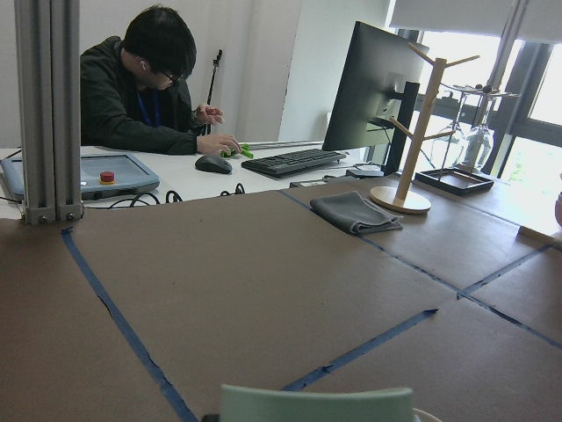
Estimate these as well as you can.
Query: How far apart are the surface at (273,59) and the surface at (217,172) in real space, point to point? Give it in centimeters.
Result: 142 cm
Query: How far apart are the surface at (183,62) and the surface at (307,74) in real space, point to point? Give it in centimeters.
Result: 117 cm
Query: How far apart are the surface at (151,300) and the surface at (320,187) in real space, point to point? Give it in centimeters.
Result: 51 cm
